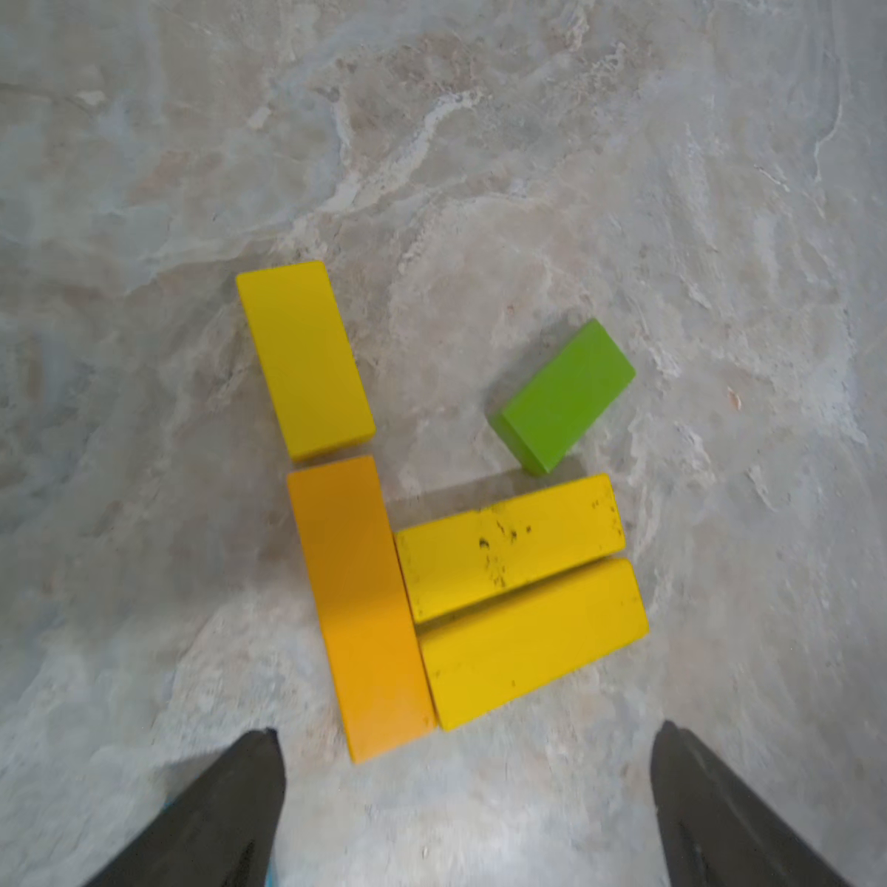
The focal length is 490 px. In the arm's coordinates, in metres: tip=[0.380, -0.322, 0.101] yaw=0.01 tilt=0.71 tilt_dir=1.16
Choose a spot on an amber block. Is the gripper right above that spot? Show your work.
Amber block: at (361, 607)
Spot straight below the gripper: (400, 670)
Gap right in the image ≈ -0.013 m
Gap up in the image ≈ 0.019 m
Image right, in the arm's axes = (cos(yaw), sin(yaw)) = (cos(0.01), sin(0.01)) = (1.000, 0.010)
Image up, in the arm's axes = (-sin(yaw), cos(yaw)) = (-0.010, 1.000)
Move = gap right × image right + gap up × image up = -0.013 × (1.000, 0.010) + 0.019 × (-0.010, 1.000) = (-0.013, 0.019) m
New position = tip + move = (0.380, -0.322) + (-0.013, 0.019) = (0.367, -0.303) m
Distance to move = √((-0.013)² + 0.019²) = 0.023 m
Lined up (within 0.02 m)? 0.023 ≥ 0.02, so no
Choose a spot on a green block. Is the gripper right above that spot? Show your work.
Green block: at (564, 395)
Spot straight below the gripper: (400, 670)
Gap right in the image ≈ 0.067 m
Gap up in the image ≈ 0.094 m
Image right, in the arm's axes = (cos(yaw), sin(yaw)) = (cos(0.01), sin(0.01)) = (1.000, 0.010)
Image up, in the arm's axes = (-sin(yaw), cos(yaw)) = (-0.010, 1.000)
Move = gap right × image right + gap up × image up = 0.067 × (1.000, 0.010) + 0.094 × (-0.010, 1.000) = (0.066, 0.095) m
New position = tip + move = (0.380, -0.322) + (0.066, 0.095) = (0.446, -0.227) m
Distance to move = √(0.066² + 0.095²) = 0.116 m
Lined up (within 0.02 m)? 0.116 ≥ 0.02, so no
